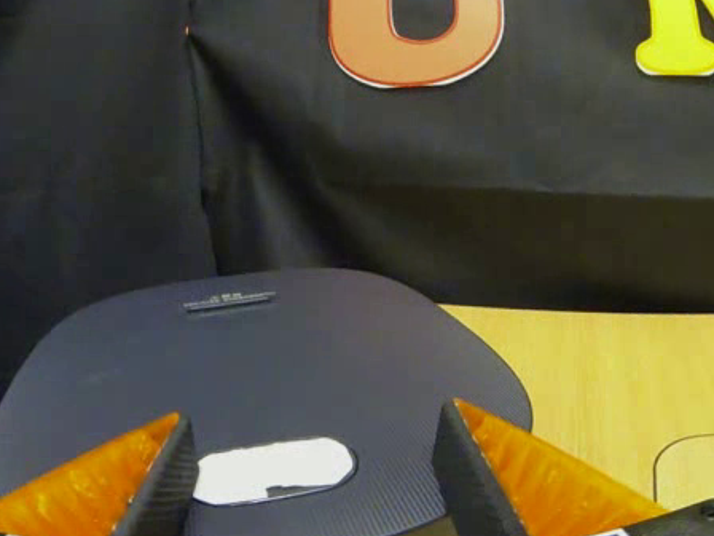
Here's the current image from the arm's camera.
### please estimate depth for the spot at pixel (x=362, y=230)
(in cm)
73.6

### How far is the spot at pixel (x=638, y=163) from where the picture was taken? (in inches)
20.5

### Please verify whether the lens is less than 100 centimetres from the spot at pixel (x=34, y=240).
yep

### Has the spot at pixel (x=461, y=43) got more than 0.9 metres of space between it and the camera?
nope

